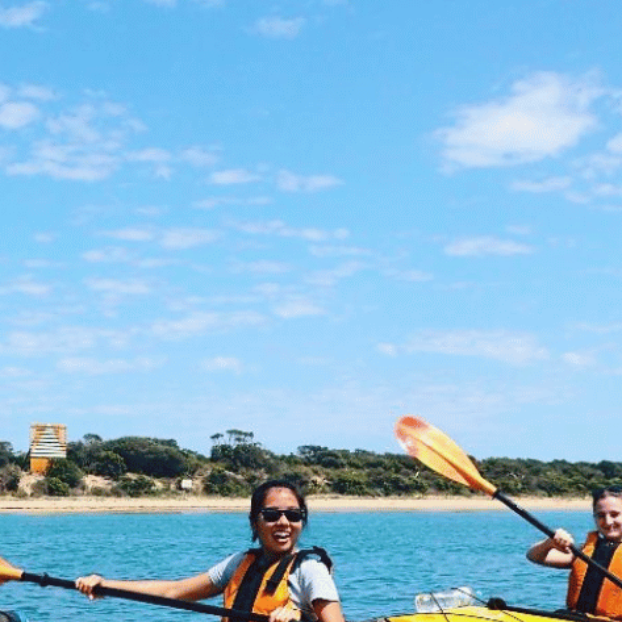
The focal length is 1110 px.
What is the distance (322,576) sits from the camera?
6.45m

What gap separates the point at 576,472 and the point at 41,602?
5407 cm

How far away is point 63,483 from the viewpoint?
168 feet

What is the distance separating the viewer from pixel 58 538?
29.8 metres

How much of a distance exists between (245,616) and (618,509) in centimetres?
386

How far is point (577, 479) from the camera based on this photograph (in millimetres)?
62559

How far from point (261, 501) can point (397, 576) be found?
44.3ft

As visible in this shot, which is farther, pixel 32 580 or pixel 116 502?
pixel 116 502

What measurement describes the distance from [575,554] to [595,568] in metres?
0.38

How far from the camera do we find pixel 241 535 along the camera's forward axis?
112 feet

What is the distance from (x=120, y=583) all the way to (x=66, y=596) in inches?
371

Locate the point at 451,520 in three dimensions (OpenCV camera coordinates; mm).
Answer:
(6553, 9782, 51616)

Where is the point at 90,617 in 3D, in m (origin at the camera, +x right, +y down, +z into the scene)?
(-2.60, 3.61, 12.62)

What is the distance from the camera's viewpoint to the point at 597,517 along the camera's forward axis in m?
9.28

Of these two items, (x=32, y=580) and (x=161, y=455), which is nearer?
(x=32, y=580)

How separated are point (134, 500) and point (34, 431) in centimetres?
981

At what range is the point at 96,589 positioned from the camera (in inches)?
246

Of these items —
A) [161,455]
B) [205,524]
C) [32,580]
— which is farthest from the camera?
[161,455]

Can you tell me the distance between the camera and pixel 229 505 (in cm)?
5104

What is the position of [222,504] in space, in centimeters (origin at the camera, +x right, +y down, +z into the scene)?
(-412, 908, 5124)

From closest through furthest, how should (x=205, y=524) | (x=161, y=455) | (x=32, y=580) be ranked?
(x=32, y=580)
(x=205, y=524)
(x=161, y=455)

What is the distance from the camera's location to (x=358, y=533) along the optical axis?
3733 centimetres
